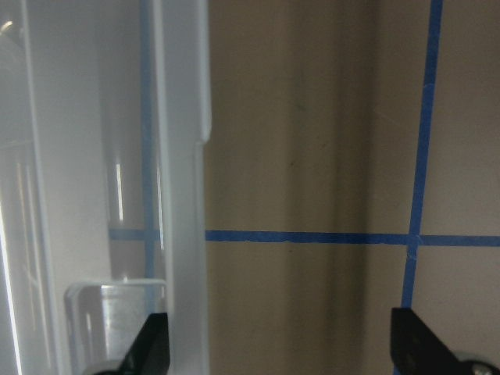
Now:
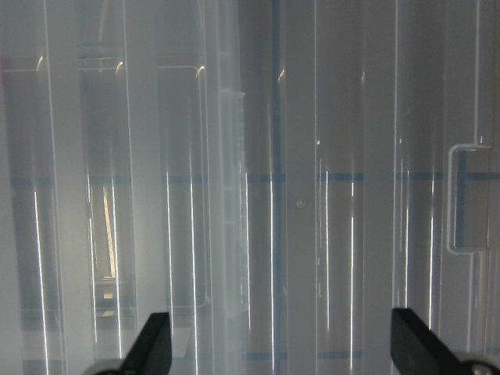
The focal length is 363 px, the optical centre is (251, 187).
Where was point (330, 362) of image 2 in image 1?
out of view
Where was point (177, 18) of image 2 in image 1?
out of view
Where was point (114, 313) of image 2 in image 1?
out of view
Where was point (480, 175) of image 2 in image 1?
[439, 239]
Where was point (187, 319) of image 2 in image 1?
out of view
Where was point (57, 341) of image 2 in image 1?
out of view
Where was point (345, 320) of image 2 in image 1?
out of view
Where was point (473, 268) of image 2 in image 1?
hidden
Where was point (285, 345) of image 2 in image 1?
out of view
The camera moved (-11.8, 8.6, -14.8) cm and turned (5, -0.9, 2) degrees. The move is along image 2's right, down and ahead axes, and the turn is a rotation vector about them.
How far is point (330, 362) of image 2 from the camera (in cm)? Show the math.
Same point in image 1: out of view, so can't triangulate
Depth by eye ≈ 48.8 cm
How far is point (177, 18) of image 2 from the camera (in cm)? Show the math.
Same point in image 1: out of view, so can't triangulate
Depth by eye ≈ 45.1 cm
